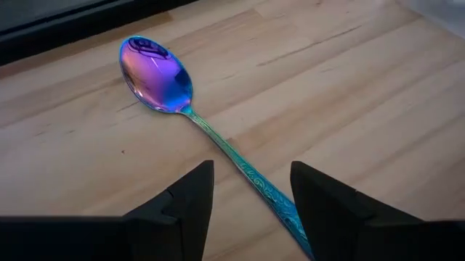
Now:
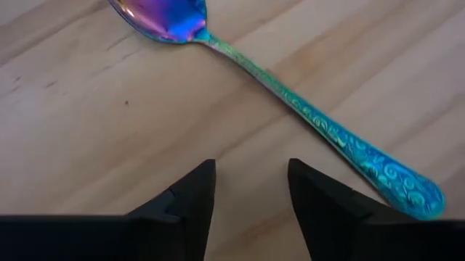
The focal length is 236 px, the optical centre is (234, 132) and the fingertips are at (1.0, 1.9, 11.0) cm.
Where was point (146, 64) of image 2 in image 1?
[143, 125]
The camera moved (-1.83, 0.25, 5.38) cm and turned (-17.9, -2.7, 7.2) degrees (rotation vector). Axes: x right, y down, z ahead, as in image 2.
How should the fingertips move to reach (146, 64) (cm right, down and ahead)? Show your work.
Same point in image 1: (143, 125)
Lens distortion: small
Without the rotation = (143, 125) rotated by (17.9, 2.7, -7.2) degrees = (146, 61)
Parallax in y = 61 - 64 = -3 px, too small to triangulate
Estimated depth: about 10.5 cm
Right of the camera = (x - centre x) * depth / focal length = (146 - 234) * 10.5 / 236 = -3.9 cm
Down from the camera = (y - centre y) * depth / focal length = (64 - 132) * 10.5 / 236 = -3.0 cm
Offset = (right, down, depth) - fingertips = (-3.9, -3.0, 10.5) - (1.0, 1.9, 11.0) = (-4.9, -4.9, -0.5) cm
Would closing now pinch that exact spot? no
